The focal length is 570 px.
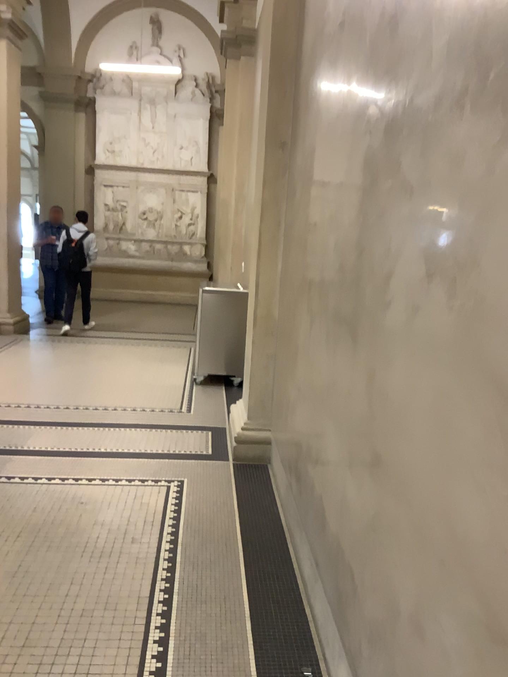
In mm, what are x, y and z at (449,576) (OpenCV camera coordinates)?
(384, 474, 1121)

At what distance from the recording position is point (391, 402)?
1.53 metres

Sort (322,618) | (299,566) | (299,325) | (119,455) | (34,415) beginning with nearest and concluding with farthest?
(322,618)
(299,566)
(299,325)
(119,455)
(34,415)

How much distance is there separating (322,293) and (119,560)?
156 cm

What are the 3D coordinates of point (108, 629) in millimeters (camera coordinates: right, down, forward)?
(-571, 1140, 2209)

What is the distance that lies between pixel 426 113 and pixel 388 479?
93 cm

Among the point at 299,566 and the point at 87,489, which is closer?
the point at 299,566

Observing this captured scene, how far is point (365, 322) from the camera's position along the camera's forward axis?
1.84 metres

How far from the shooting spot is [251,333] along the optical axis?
408 cm

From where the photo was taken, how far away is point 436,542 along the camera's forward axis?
3.92 ft

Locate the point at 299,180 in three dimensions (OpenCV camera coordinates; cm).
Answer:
(24, -87, 317)

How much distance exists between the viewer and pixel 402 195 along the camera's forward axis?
1.51 metres

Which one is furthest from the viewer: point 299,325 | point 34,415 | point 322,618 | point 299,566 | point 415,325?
point 34,415

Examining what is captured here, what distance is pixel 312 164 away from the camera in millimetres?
2842

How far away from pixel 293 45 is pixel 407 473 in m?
2.94

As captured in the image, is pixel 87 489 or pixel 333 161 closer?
pixel 333 161

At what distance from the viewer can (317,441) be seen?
7.96 feet

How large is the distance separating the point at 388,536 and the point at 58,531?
201cm

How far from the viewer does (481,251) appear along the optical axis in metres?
1.06

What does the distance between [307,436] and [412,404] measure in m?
1.32

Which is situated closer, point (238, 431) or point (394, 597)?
point (394, 597)

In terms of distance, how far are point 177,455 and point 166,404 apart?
1023mm

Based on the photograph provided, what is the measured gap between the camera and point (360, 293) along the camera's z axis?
6.30 feet
